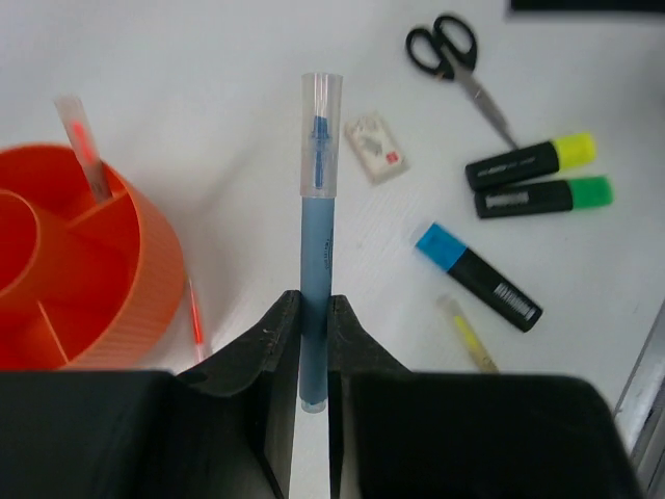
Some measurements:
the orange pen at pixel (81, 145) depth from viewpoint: 22.7cm.
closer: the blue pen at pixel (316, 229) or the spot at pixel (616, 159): The blue pen at pixel (316, 229).
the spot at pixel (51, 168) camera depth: 26.9cm.
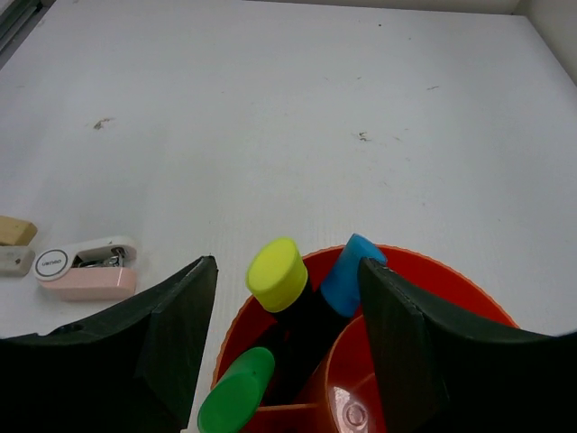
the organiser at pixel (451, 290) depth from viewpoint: 18.9cm.
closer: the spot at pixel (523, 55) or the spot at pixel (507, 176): The spot at pixel (507, 176).
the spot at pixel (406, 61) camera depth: 45.7cm.
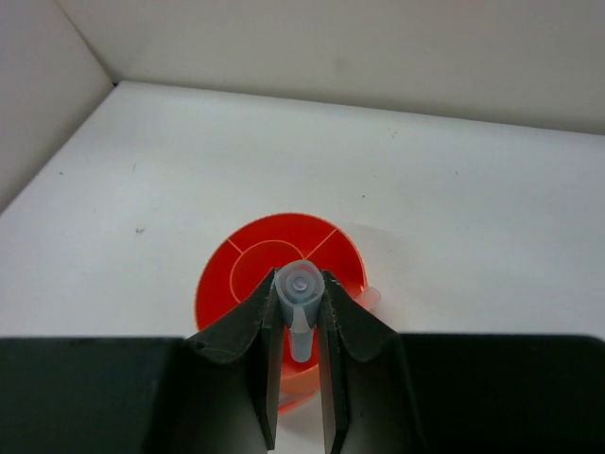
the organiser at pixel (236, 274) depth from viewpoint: 30.2cm.
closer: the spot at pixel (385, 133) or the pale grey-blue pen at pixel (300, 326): The pale grey-blue pen at pixel (300, 326).
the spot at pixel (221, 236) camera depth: 47.4cm.
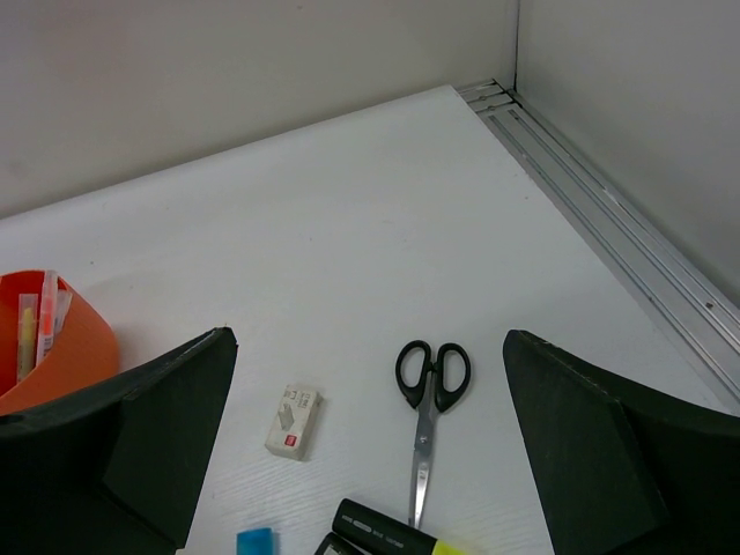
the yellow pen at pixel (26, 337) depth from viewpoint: 36.8cm.
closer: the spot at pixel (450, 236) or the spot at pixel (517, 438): The spot at pixel (517, 438).
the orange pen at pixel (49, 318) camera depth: 36.2cm.
